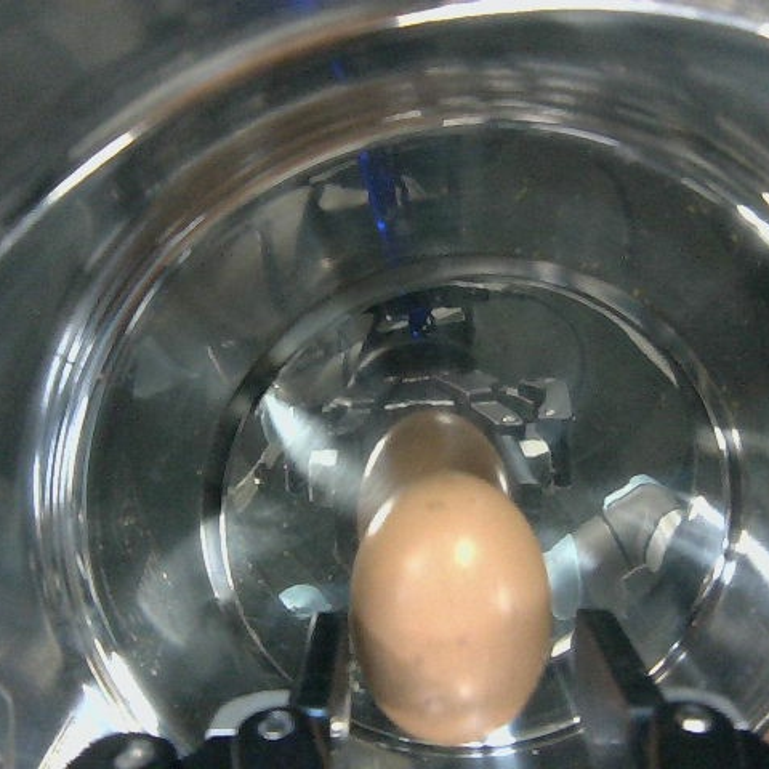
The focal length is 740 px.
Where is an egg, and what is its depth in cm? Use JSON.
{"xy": [450, 601], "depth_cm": 13.0}
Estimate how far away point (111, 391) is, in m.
0.17
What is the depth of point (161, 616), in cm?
18.2
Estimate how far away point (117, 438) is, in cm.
17.2
